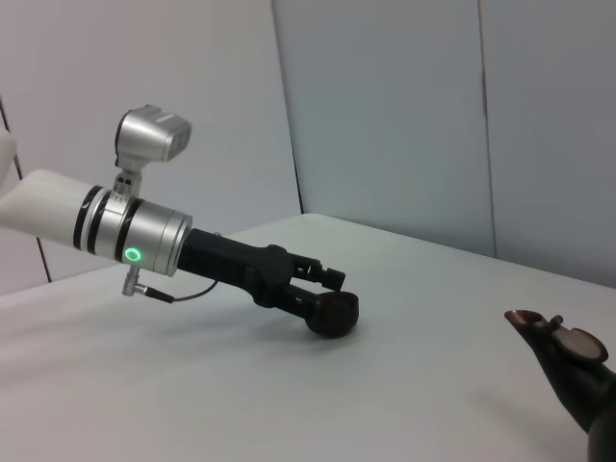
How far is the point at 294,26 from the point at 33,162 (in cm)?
41.2

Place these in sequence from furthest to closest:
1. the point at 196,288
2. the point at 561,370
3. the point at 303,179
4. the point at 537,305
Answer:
the point at 303,179
the point at 196,288
the point at 537,305
the point at 561,370

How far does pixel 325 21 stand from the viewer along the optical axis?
0.81 metres

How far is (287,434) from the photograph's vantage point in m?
0.39

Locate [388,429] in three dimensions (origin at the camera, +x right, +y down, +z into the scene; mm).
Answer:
(48, 127, 378)

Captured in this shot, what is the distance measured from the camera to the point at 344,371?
1.503ft

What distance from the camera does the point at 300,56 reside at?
87.9 cm

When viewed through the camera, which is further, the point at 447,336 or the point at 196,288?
the point at 196,288

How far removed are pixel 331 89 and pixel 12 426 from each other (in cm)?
59.0

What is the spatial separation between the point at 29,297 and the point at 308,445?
20.36 inches

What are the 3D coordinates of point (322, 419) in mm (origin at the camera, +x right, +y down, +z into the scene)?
(6, 127, 399)

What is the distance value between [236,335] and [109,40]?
1.538 feet

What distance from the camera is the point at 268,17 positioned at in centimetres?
90.1

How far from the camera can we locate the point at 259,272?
0.49 meters

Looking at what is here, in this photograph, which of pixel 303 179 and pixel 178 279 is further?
pixel 303 179

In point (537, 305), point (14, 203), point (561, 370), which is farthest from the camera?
point (537, 305)

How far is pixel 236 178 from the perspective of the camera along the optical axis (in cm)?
91.9

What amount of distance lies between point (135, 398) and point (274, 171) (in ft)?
1.81

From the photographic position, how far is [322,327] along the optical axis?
1.638ft

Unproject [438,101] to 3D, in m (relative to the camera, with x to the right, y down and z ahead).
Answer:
(0.145, -0.153, 0.686)

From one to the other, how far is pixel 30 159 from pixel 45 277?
160 millimetres

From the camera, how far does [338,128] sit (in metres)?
0.86

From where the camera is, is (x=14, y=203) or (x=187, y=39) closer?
(x=14, y=203)
